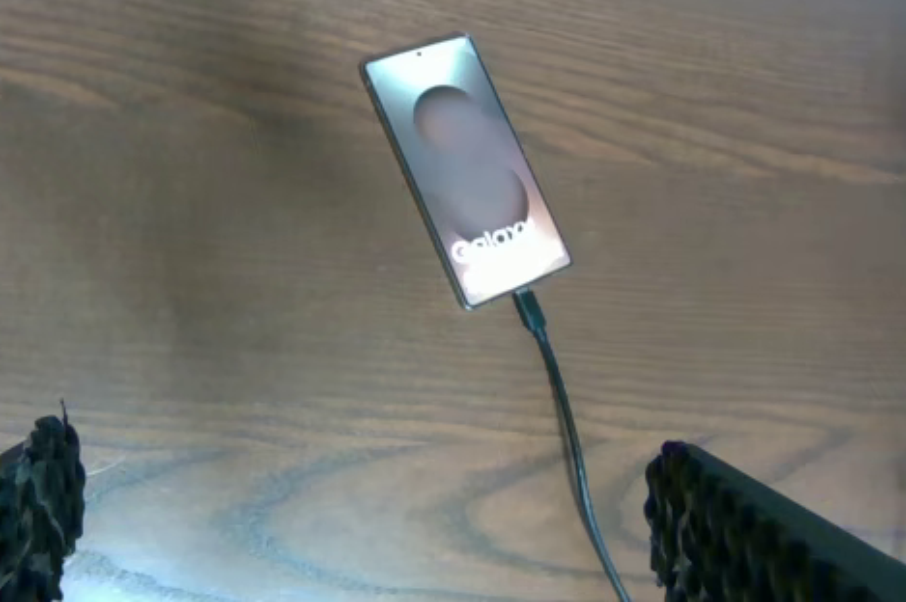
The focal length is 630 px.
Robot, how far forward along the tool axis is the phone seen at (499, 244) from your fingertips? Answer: 10.6 in
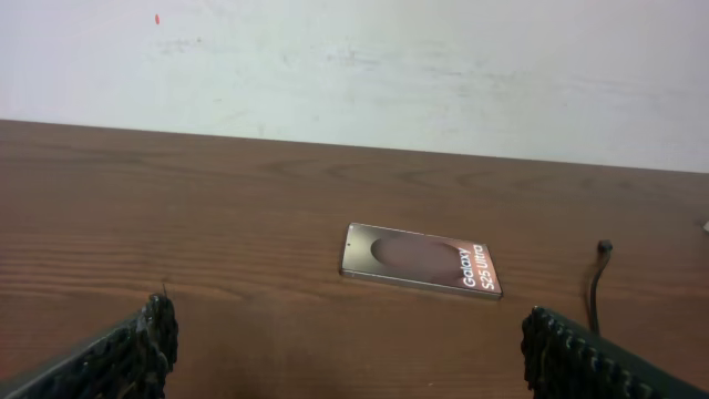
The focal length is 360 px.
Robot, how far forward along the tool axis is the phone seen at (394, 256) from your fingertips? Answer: 9.4 in
